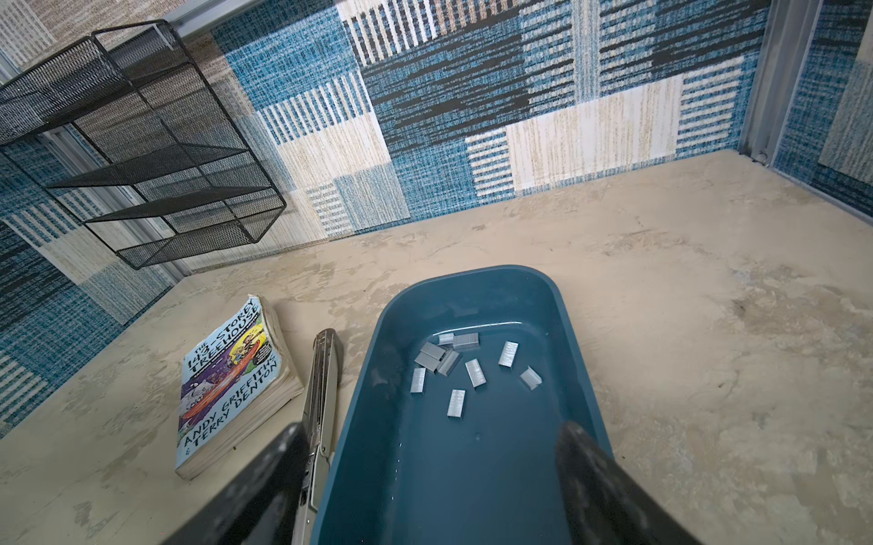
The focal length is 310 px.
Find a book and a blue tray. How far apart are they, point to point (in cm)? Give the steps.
Book: at (241, 379), depth ≈ 35.2 cm
Blue tray: at (432, 478), depth ≈ 23.4 cm
Gap across the image ≈ 22.1 cm
Depth gap = 35.2 − 23.4 = 11.8 cm
Total distance = √(gap across the image² + depth gap²) = √(22.1² + 11.8²) = 25.1 cm
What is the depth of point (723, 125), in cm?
46.9
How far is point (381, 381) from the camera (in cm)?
26.6
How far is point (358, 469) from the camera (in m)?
0.211
